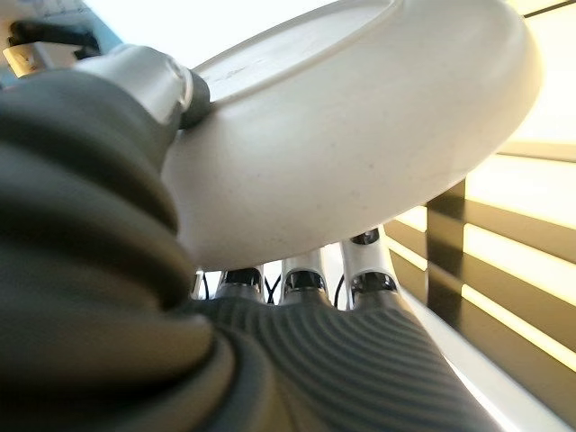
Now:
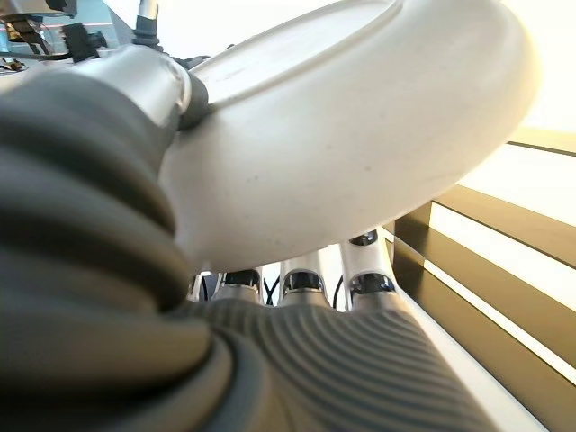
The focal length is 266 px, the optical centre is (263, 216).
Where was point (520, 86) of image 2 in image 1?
moved
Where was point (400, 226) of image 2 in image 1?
[432, 250]
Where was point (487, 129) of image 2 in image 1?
moved
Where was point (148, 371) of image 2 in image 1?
on the gripper
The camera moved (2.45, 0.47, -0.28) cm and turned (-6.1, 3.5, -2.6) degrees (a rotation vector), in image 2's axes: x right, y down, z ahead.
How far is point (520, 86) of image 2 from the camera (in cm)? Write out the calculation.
In image 1: it moved, so can't triangulate
Depth ~ 7.6 cm
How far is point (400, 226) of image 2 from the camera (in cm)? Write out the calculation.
In image 1: (432, 250)
Lens distortion: small
Corrected for the turn = (432, 250) rotated by (6.1, -3.5, 2.6) degrees = (408, 228)
Shift in x = 408 - 400 = 8 px, too small to triangulate
Depth ~ 78.8 cm
